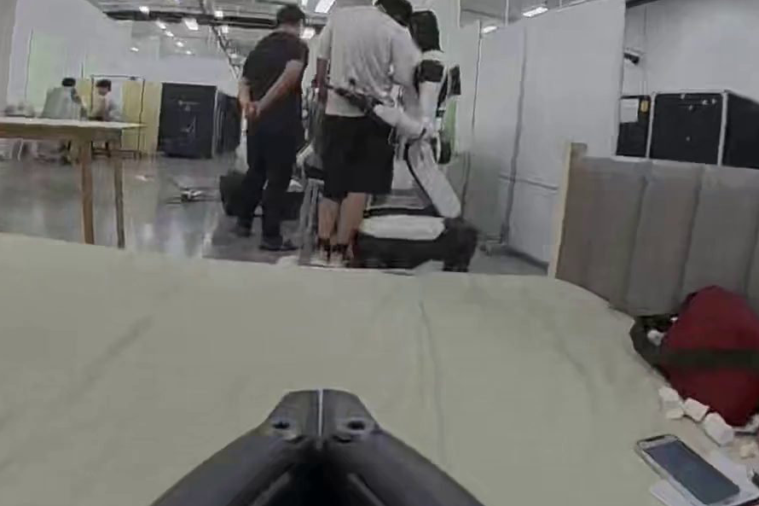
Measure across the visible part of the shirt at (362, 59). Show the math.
True size ≈ 50.8 cm
Endpoints: (329, 65), (418, 51)
Size in pixels = √((418 − 329)² + (65 − 51)²) = 90 px
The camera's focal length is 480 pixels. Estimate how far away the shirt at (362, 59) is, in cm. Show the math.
Depth = focal length × true size ÷ size in pixels = 480 × 50.8 ÷ 90 = 270.9 cm
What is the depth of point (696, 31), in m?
5.863
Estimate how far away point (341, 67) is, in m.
2.604
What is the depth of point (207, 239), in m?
3.191
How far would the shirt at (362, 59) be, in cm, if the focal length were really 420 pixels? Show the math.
Depth = focal length × true size ÷ size in pixels = 420 × 50.8 ÷ 90 = 237.1 cm
